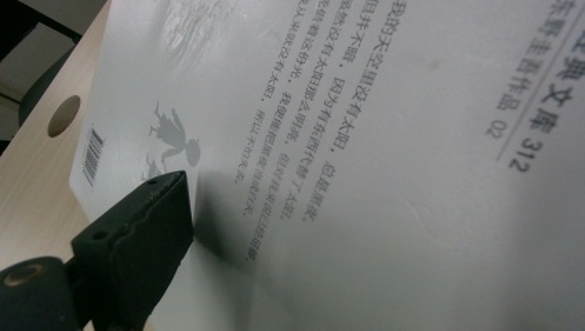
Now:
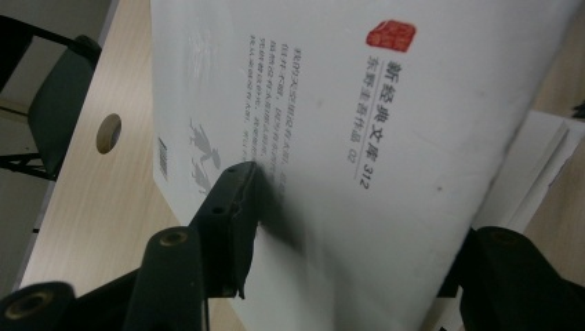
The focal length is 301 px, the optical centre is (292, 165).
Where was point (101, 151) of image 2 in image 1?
[51, 134]
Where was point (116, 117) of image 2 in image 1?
[78, 100]
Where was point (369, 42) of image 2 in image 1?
out of view
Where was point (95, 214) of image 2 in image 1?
[19, 206]
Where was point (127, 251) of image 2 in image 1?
[36, 255]
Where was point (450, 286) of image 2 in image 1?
out of view
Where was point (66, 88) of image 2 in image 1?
hidden
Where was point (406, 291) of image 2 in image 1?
out of view
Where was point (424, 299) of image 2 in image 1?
out of view
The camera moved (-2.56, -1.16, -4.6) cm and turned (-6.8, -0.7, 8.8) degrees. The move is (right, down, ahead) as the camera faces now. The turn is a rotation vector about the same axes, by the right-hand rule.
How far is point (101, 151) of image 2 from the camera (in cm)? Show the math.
In image 1: (51, 134)
Lens distortion: small
Corrected for the turn = (51, 134) rotated by (6.8, 0.7, -8.8) degrees = (49, 135)
Parallax in x = 49 − 101 = -52 px
Pixels from centre = 49 − 292 = -243 px
Depth = (focal length × move right − pixels from centre × move ahead) / parallax = (301 × (-2.56) − (-243) × (-4.6)) / (-52) = (-770.56 − 1117.8) / (-52) = -1888.36 / (-52) = 36.3 cm
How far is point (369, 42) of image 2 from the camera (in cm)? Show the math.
In image 1: out of view, so can't triangulate
Depth ≈ 7.0 cm
